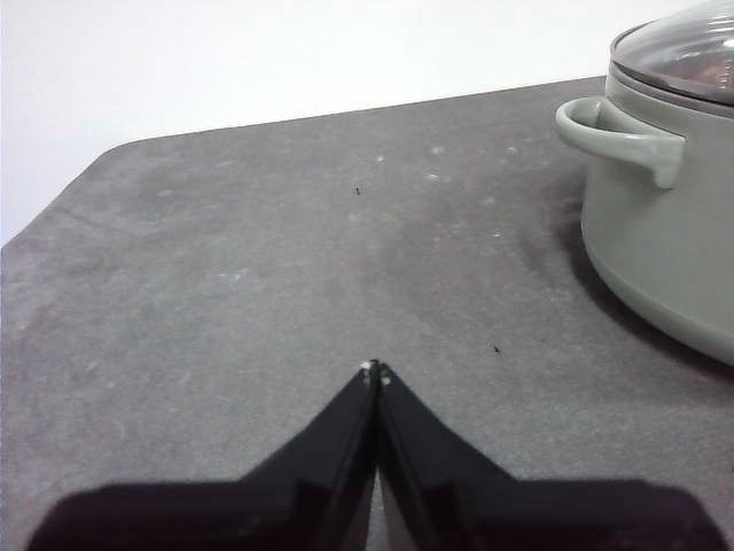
The range from the camera to the spot at 266,295 is 38 centimeters.
The distance between the camera and the spot at 575,339 comes out to 30 centimeters.
The spot at 449,464 lies at roughly 8 centimeters from the camera.
